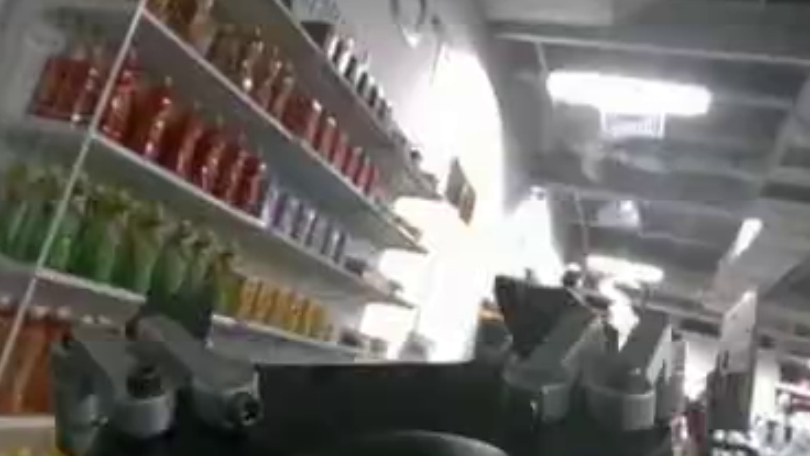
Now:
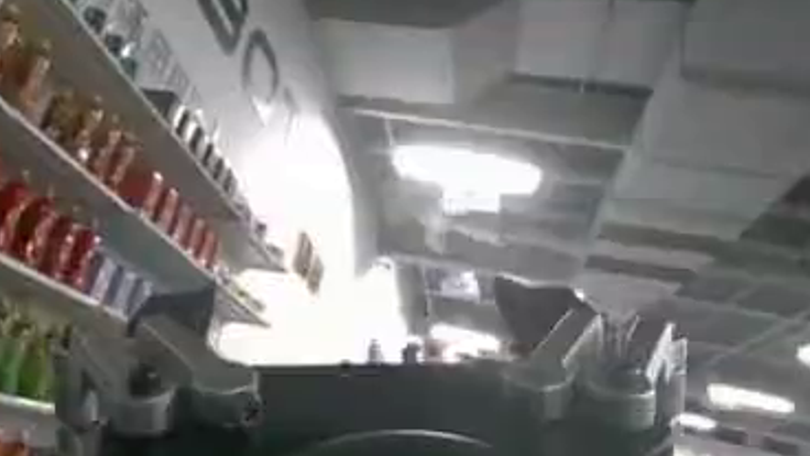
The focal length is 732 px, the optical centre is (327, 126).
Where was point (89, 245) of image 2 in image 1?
[255, 172]
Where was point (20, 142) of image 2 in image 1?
[192, 74]
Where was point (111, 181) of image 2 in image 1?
[274, 111]
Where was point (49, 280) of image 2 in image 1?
[223, 205]
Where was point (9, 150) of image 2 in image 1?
[182, 83]
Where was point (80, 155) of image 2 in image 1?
[245, 86]
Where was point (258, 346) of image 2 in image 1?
[416, 273]
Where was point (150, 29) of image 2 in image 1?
out of view
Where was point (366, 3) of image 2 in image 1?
out of view
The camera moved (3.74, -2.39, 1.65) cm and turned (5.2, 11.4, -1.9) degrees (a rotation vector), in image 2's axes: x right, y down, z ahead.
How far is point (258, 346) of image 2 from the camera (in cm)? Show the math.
Same point in image 1: (416, 273)
Lens distortion: small
Corrected for the turn = (416, 273) rotated by (-5.2, -11.4, 1.9) degrees = (264, 344)
Disparity in x = 264 − 258 = 6 px, too small to triangulate
Depth by eye ≈ 474.1 cm
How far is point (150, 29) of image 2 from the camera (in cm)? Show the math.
Same point in image 1: out of view, so can't triangulate
Depth by eye ≈ 313.1 cm
